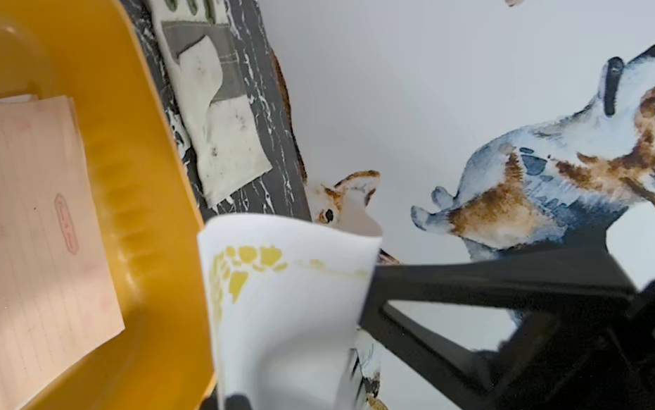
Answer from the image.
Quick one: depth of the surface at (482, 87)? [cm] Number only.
60.5
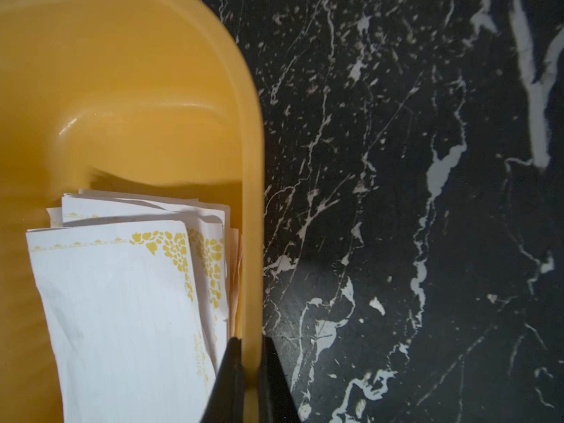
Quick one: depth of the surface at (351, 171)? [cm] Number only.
14.0
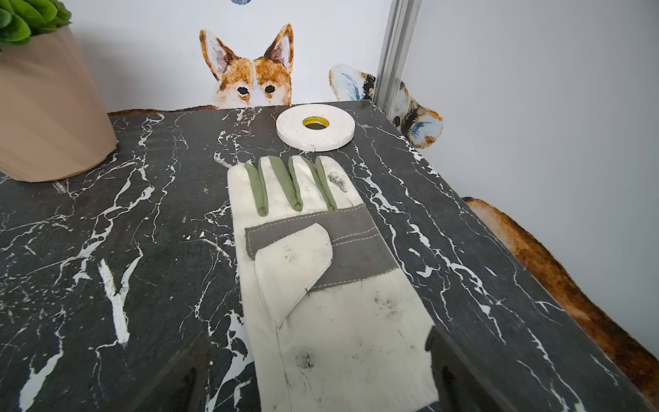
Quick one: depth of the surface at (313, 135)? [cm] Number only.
33.4
